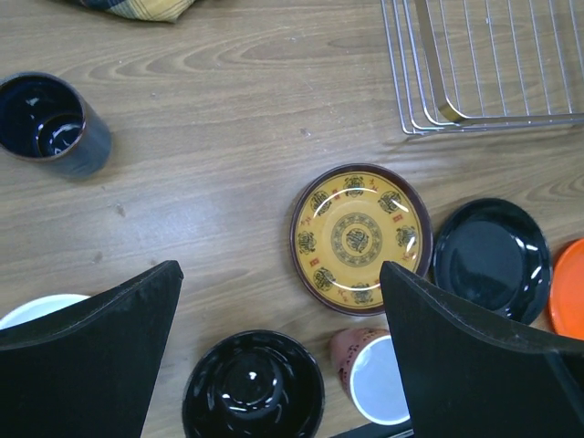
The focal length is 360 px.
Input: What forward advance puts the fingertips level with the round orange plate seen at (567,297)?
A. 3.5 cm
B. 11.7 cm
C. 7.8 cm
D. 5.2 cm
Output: B
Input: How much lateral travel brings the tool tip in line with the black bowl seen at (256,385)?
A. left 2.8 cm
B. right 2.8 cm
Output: A
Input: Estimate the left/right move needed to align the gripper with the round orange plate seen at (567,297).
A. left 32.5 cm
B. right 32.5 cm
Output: B
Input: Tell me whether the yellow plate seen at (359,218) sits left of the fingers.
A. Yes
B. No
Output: B
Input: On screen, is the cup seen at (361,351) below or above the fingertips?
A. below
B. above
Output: A
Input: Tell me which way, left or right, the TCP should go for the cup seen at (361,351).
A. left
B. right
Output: B
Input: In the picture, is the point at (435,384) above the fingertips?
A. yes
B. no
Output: B
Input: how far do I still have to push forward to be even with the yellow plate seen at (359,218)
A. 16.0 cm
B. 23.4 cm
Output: A
